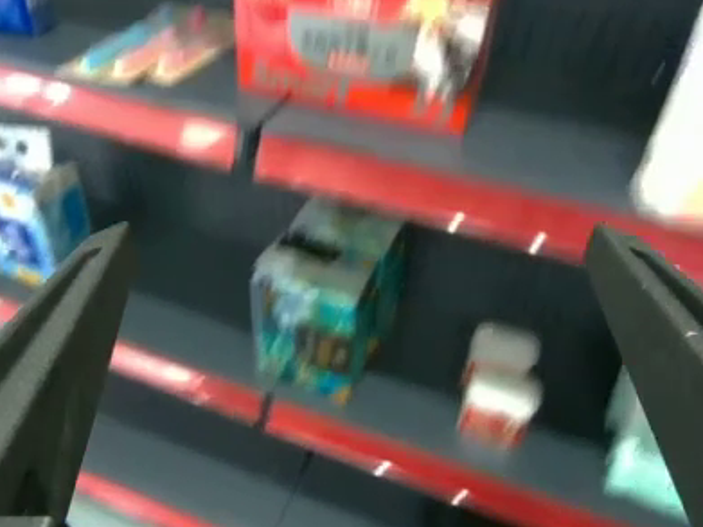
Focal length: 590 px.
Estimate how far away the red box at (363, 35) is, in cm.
53.6
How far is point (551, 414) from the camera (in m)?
0.786
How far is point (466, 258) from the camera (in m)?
0.820
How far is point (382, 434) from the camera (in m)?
0.737
